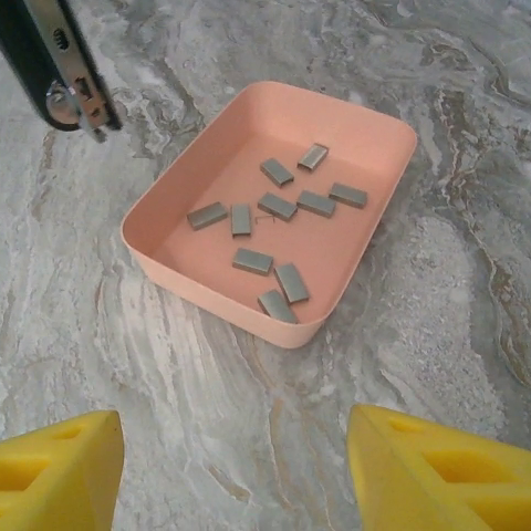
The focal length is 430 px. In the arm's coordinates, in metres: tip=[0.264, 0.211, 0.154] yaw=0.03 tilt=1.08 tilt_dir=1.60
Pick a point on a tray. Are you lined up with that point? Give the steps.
Tray: pixel (277, 121)
Going straight down, the gripper lands at: (235, 514)
Gap right in the image ≈ 0.037 m
Gap up in the image ≈ 0.272 m
Image right, in the arm's axes = (cos(yaw), sin(yaw)) = (cos(0.03), sin(0.03)) = (1.000, 0.030)
Image up, in the arm's axes = (-sin(yaw), cos(yaw)) = (-0.030, 1.000)
Move = gap right · image right + gap up · image up = 0.037 · (1.000, 0.030) + 0.272 · (-0.030, 1.000) = (0.029, 0.273) m
New position = tip + move = (0.264, 0.211) + (0.029, 0.273) = (0.293, 0.484) m
Length of the move = √(0.029² + 0.273²) = 0.275 m
Lined up (within 0.02 m)? 0.275 ≥ 0.02, so no
